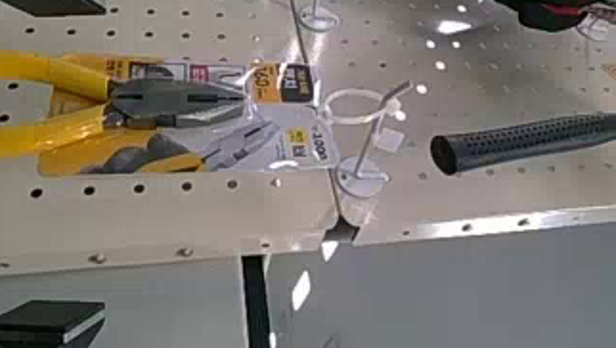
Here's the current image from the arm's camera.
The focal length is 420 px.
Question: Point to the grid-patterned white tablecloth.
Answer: No grid-patterned white tablecloth in view

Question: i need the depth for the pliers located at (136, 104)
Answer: 18.5cm

